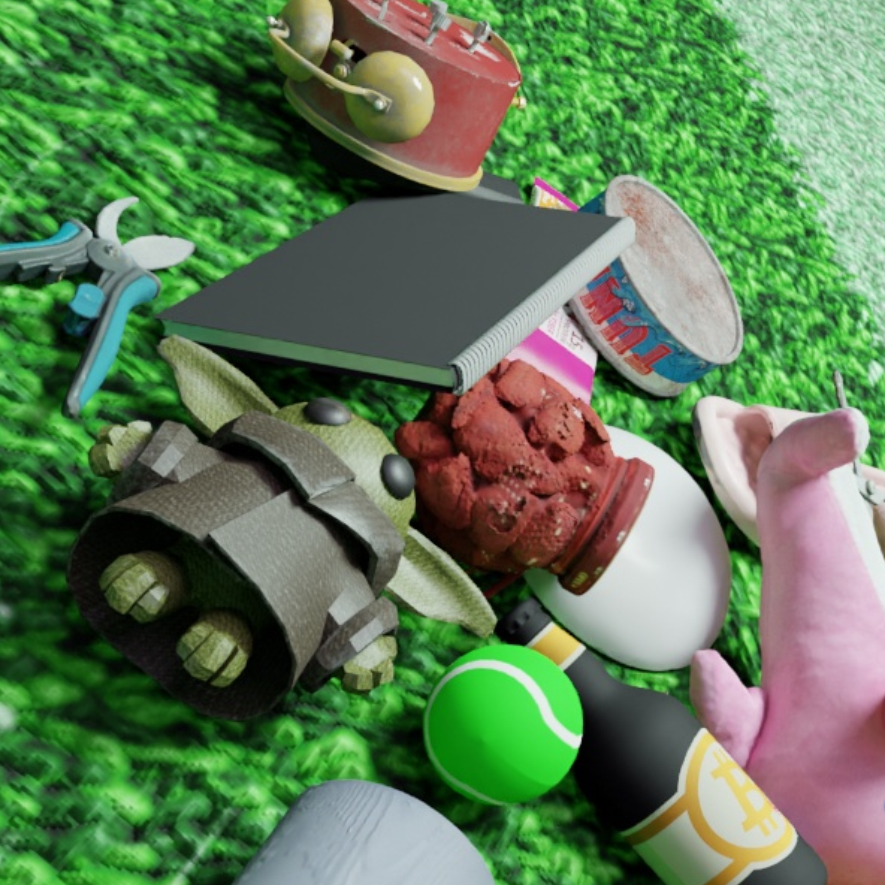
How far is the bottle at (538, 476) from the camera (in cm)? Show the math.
Edge pixels: (427, 401), (614, 558)
Physical size: about 11.1 cm
Apparent size = sqrt((614 - 427)^2 + (558 - 401)^2) = 244 px
Focal length: about 1370 px
Depth = focal length * physical size / apparent size = 1370 * 11.1 / 244 = 62.3 cm
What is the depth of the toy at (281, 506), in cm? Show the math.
Edge pixels: (92, 447), (491, 631)
Physical size: about 16.9 cm
Apparent size = sqrt((491 - 92)^2 + (631 - 447)^2) = 439 px
Depth = focal length * physical size / apparent size = 1370 * 16.9 / 439 = 52.7 cm
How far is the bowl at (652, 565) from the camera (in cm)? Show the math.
Edge pixels: (688, 471), (589, 647)
Physical size: about 10.5 cm
Apparent size = sqrt((688 - 589)^2 + (647 - 471)^2) = 202 px
Depth = focal length * physical size / apparent size = 1370 * 10.5 / 202 = 71.2 cm
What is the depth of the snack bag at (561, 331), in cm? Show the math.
Edge pixels: (535, 178), (588, 402)
Physical size: about 13.8 cm
Apparent size = sqrt((588 - 535)^2 + (402 - 178)^2) = 230 px
Depth = focal length * physical size / apparent size = 1370 * 13.8 / 230 = 82.2 cm
